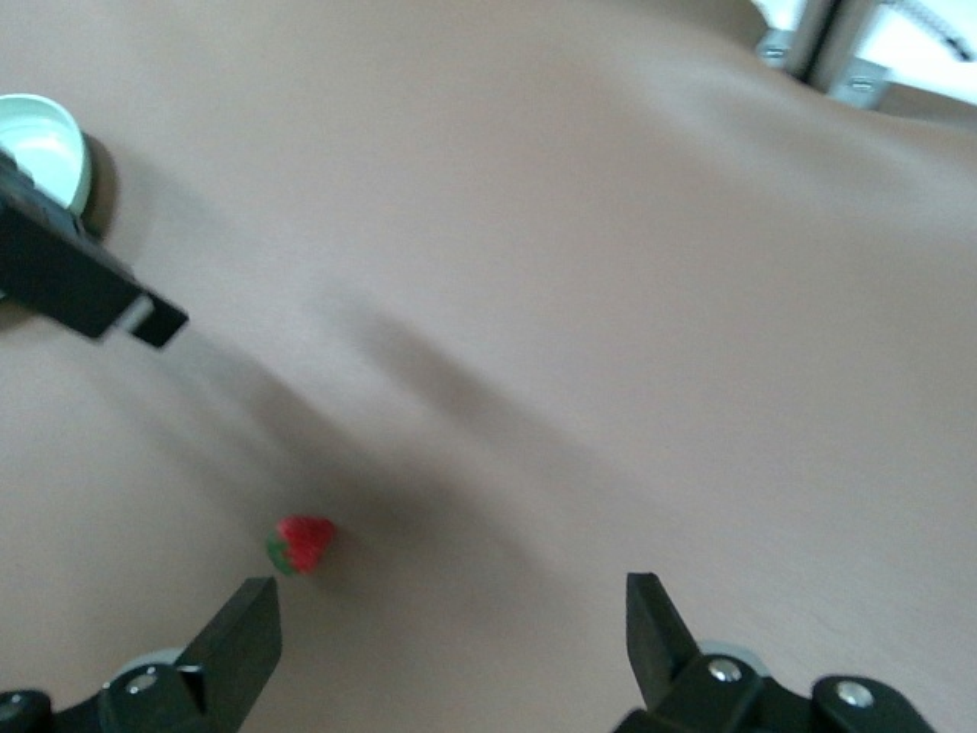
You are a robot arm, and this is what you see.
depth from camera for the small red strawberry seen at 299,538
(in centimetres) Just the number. 31.7
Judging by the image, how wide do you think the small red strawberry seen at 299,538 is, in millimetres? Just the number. 28
